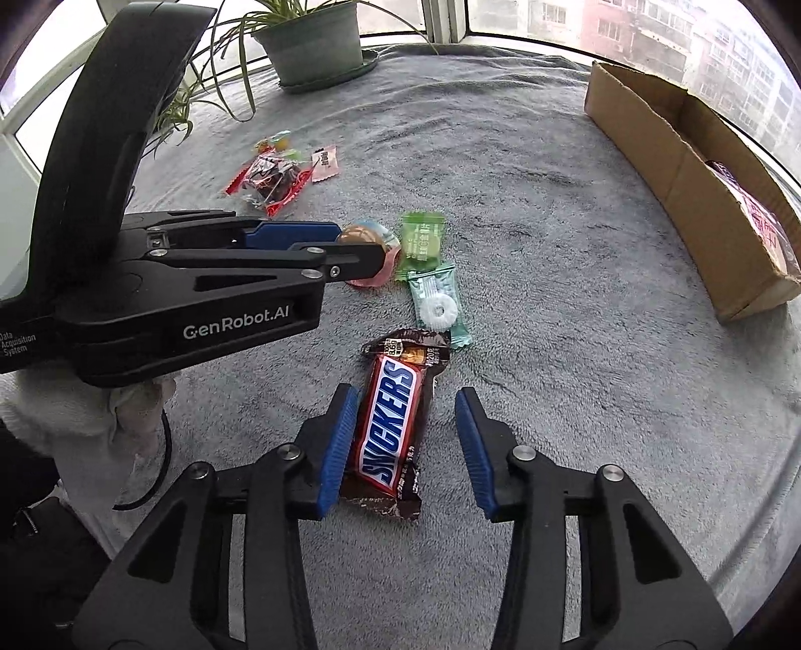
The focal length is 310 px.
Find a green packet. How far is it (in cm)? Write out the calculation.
Position in the image: (421, 229)
Edge pixels: (401, 244), (440, 249)
Size in the image = √((440 - 401)² + (249 - 244)²) = 39 px
Real size ≈ 2.1 cm
Distance = focal length × real size / size in the image = 310 × 2.1 / 39 = 16.7 cm
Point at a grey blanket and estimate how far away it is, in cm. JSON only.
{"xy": [602, 350], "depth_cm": 12.8}
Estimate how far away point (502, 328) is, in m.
0.141
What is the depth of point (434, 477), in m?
0.116
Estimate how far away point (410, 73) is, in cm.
29.8
